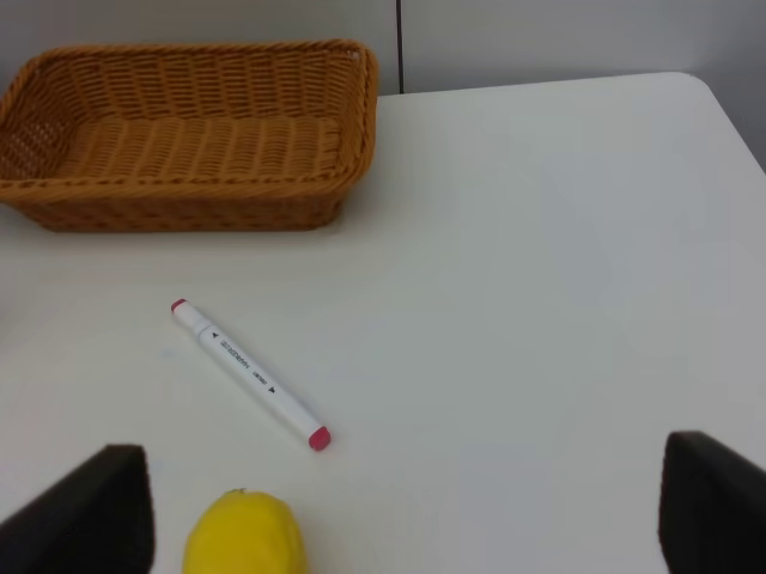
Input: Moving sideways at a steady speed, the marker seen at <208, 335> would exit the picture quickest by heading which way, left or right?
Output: left
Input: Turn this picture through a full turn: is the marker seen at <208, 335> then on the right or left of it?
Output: left
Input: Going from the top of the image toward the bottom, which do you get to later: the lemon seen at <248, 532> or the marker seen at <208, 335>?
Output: the lemon
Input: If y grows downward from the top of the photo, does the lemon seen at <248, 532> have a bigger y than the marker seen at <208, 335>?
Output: yes
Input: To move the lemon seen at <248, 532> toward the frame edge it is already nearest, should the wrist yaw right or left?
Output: right
